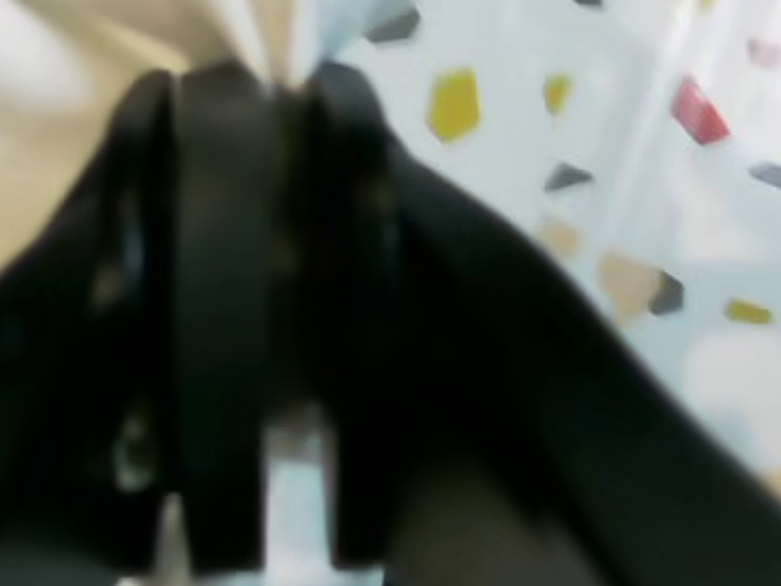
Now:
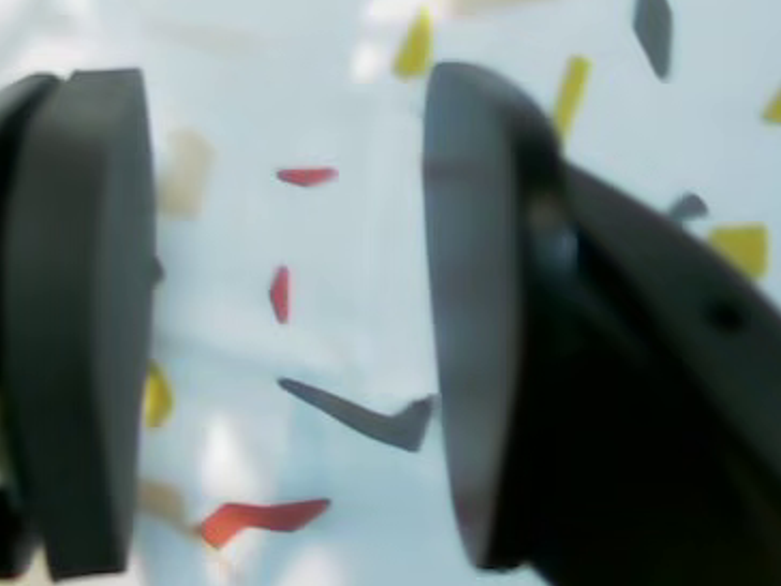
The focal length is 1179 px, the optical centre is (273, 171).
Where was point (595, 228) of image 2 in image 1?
on the gripper
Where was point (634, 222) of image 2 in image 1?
on the gripper
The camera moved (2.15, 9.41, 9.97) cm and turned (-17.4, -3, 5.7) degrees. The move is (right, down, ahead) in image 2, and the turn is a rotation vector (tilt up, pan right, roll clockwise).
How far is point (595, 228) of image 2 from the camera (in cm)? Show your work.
Match in image 1: it moves with the camera, so can't triangulate
Depth ≈ 9.0 cm
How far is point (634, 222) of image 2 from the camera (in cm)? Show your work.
Match in image 1: it moves with the camera, so can't triangulate
Depth ≈ 9.0 cm
